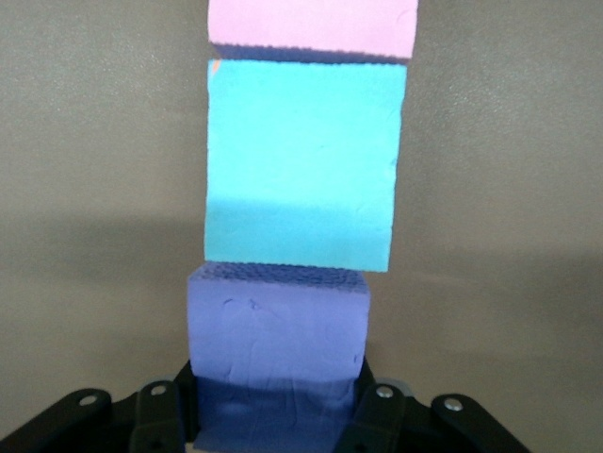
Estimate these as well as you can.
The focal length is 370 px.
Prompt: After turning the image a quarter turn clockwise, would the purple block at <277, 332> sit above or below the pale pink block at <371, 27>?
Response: Above

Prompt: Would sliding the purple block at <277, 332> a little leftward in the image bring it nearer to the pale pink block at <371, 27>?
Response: No

